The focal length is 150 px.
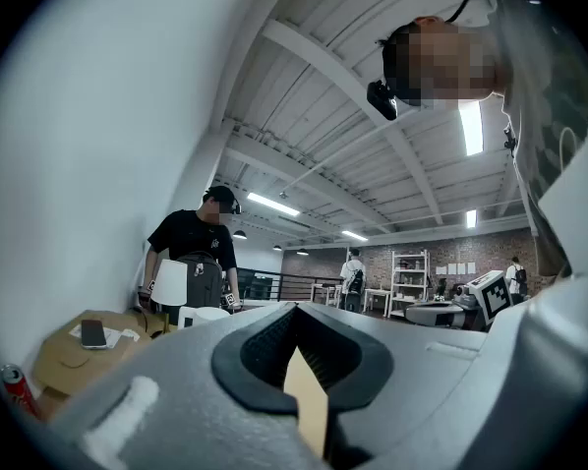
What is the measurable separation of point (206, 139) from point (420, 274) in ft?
17.989

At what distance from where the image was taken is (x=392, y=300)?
12.675ft

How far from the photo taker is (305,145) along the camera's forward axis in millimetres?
2051

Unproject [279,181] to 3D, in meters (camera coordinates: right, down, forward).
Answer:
(-0.310, -1.171, 3.112)

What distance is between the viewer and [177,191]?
1.163 meters

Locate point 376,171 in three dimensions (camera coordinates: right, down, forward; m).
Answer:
(1.453, -1.118, 2.312)

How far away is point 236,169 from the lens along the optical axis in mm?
2851

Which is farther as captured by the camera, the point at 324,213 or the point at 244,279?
the point at 324,213

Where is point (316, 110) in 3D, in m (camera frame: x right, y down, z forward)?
(0.268, -1.492, 1.456)

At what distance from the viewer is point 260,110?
5.021 ft

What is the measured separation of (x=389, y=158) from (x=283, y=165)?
170.3cm

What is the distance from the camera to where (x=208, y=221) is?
0.937 m

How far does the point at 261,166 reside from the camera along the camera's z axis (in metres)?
2.164

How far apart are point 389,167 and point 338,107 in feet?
4.545

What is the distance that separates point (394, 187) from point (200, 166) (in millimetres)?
3310

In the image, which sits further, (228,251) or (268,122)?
(268,122)

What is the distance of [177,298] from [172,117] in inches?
35.40

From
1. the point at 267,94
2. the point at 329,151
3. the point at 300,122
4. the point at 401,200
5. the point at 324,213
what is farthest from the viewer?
the point at 324,213

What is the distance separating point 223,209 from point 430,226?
5278 mm

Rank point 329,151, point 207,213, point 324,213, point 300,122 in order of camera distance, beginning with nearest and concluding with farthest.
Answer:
point 207,213
point 300,122
point 329,151
point 324,213

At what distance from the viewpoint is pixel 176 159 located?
858mm

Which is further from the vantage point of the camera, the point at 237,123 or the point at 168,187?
the point at 237,123

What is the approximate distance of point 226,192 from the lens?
92.8cm
